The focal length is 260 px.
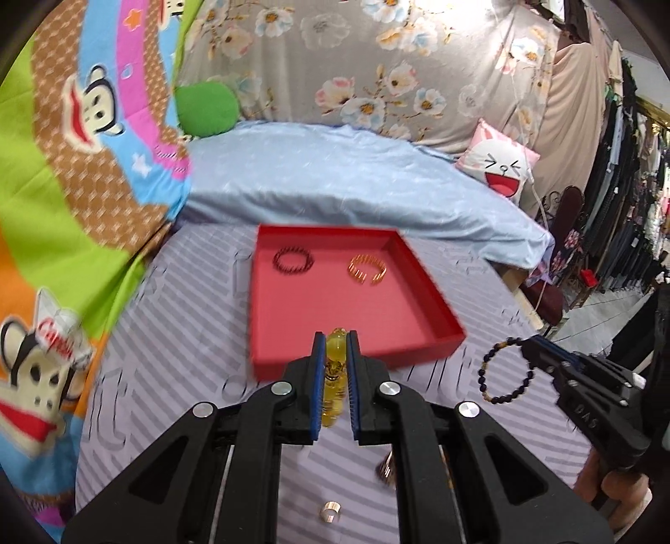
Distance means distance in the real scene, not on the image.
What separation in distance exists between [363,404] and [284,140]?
3.260 ft

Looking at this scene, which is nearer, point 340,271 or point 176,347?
point 176,347

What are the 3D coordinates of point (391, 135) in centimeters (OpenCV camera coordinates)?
(29.8, -72.0, 120.0)

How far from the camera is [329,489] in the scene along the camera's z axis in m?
0.170

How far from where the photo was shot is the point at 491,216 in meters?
0.688

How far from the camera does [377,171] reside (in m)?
0.753

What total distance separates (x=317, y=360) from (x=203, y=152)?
82.6 centimetres

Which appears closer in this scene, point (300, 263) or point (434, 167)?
point (300, 263)

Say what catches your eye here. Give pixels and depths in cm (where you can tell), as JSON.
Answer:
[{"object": "dark bead bracelet", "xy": [504, 370]}, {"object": "yellow bead bracelet", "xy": [335, 379]}, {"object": "red tray", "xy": [377, 324], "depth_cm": 33.1}, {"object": "dark ring", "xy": [293, 260]}]

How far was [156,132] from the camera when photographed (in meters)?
0.475

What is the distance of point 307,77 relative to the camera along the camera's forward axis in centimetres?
92.7

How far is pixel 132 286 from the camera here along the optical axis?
0.313 metres

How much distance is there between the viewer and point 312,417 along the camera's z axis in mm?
65

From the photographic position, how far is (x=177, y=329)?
0.883 ft

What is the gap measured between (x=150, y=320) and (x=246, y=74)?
1.152 metres

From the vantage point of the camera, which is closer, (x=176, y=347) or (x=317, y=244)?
(x=176, y=347)

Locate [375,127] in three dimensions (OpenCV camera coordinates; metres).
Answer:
(0.209, -0.745, 1.168)

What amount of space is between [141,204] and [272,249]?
0.969 ft
